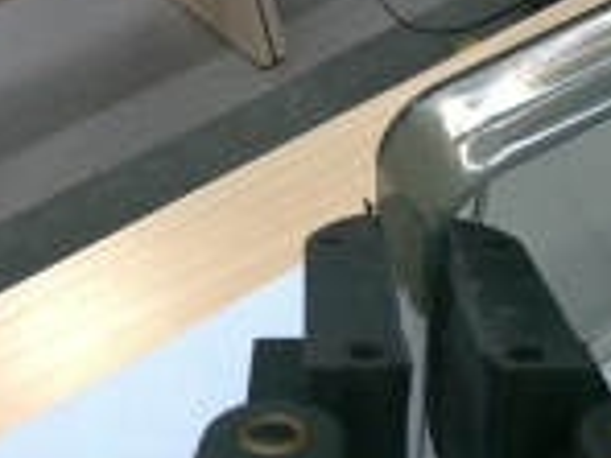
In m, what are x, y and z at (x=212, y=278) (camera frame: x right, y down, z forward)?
(-0.037, 0.020, 0.361)

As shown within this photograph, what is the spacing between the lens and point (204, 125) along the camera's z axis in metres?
1.690

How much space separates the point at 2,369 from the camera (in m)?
0.349

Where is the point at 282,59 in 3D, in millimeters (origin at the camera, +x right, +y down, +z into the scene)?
(-45, -340, 1805)

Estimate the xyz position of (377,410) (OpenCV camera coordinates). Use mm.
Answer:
(7, 16, 81)

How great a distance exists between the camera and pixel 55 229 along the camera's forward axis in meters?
1.542

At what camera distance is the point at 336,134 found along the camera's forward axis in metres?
0.417

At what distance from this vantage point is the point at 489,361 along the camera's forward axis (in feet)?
0.257

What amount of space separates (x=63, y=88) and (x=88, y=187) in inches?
15.49

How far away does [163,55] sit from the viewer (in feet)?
6.356

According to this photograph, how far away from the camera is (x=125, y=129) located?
1735mm

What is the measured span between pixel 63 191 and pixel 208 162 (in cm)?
26.9

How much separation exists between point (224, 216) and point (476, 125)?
29.7cm

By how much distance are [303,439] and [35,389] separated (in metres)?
0.287

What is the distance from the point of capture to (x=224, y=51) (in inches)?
74.24

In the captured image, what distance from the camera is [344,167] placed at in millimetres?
396

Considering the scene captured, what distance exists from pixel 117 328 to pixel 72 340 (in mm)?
18
